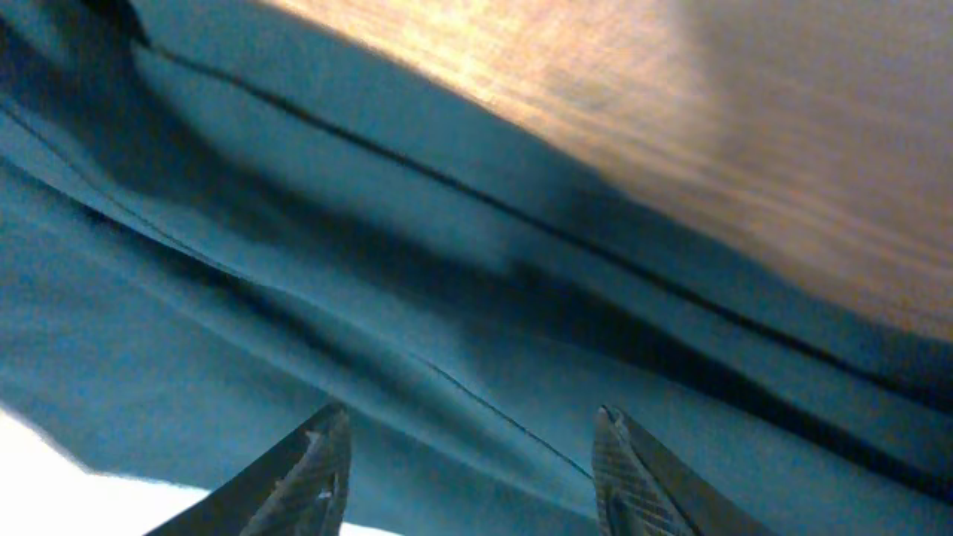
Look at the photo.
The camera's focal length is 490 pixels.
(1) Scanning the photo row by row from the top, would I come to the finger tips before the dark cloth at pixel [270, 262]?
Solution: no
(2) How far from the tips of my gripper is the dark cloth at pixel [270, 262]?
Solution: 12.7 cm
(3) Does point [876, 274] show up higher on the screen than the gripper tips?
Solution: yes
